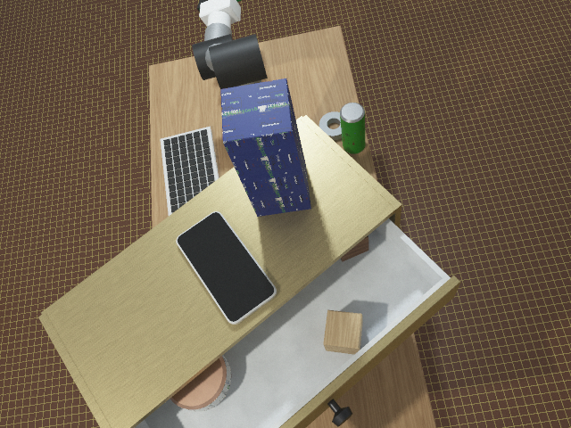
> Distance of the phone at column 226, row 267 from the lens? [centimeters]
I'd estimate 69.5 centimeters.
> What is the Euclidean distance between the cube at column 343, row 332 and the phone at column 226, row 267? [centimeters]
Around 17.2 centimeters, point to point.
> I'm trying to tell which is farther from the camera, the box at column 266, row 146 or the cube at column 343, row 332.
The cube, I'd say.
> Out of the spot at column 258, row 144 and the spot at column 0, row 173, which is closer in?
That's the spot at column 258, row 144.
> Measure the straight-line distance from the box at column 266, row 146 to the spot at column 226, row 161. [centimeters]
Somewhere around 72.2 centimeters.
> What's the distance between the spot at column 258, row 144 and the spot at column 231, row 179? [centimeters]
~19.7 centimeters
